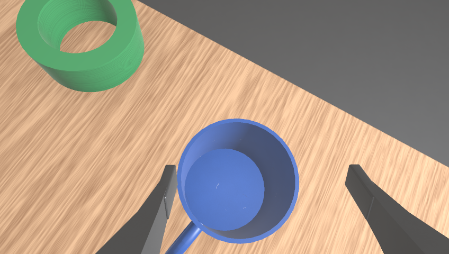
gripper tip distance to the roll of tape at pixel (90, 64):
199 millimeters.
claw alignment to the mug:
Left 13 millimeters, then down 78 millimeters.
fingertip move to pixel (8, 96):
Left 257 millimeters, then up 4 millimeters, then forward 131 millimeters.
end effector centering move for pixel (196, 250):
Left 52 millimeters, then down 123 millimeters.
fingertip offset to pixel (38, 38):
Left 206 millimeters, then up 63 millimeters, then forward 130 millimeters.
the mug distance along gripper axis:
88 millimeters.
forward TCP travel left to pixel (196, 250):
43 millimeters.
